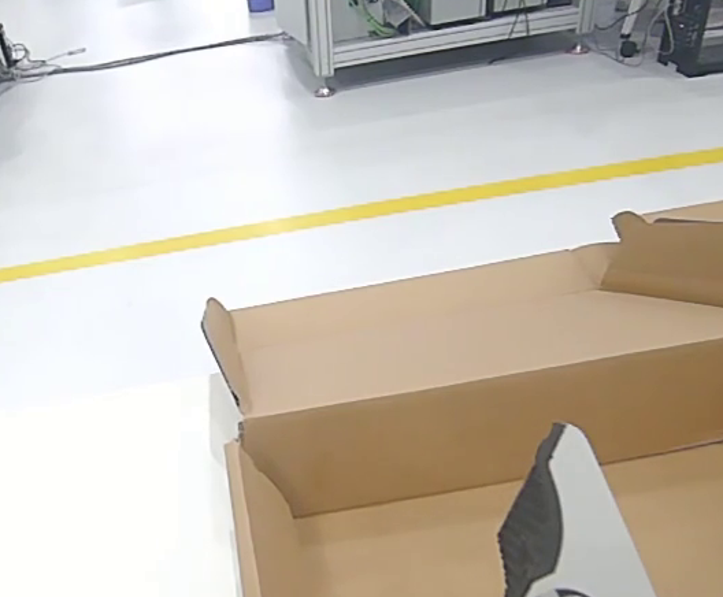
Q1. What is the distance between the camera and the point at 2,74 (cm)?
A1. 374.2 cm.

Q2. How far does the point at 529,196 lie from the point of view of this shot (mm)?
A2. 2191 mm.

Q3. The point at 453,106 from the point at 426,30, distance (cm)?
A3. 54.8 cm.

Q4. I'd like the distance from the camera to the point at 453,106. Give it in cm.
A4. 282.0 cm.

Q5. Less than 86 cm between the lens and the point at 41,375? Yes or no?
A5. No.

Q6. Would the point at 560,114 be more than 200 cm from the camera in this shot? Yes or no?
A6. Yes.

